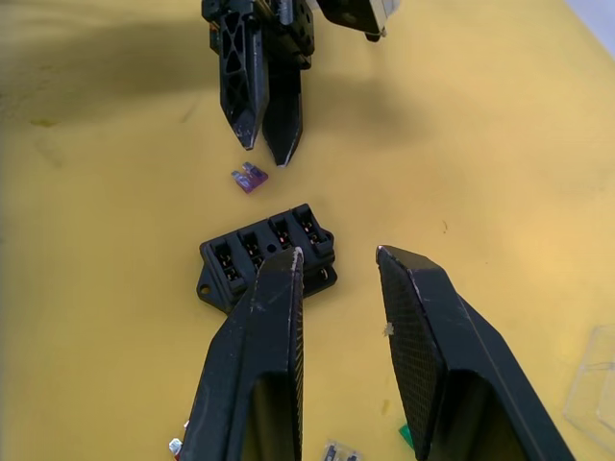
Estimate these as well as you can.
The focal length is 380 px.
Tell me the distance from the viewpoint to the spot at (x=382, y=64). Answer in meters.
0.319 m
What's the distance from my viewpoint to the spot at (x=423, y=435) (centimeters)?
6.8 cm
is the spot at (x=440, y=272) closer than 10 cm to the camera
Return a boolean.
true
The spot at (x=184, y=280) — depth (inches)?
8.1 in
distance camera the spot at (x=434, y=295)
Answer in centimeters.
7.0 cm
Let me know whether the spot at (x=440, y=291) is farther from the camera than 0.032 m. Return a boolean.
true
